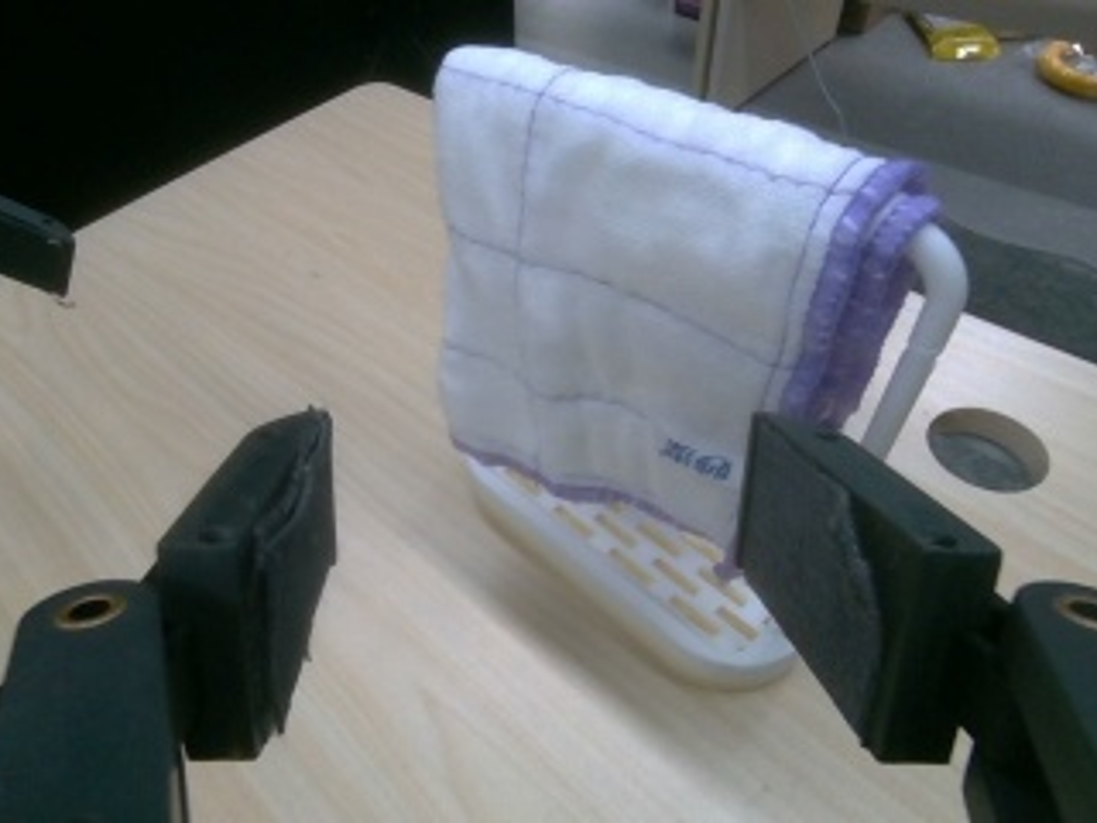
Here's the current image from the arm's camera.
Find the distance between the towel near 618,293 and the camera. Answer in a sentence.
It's roughly 8.0 inches from the lens.

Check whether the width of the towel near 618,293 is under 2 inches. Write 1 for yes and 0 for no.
0

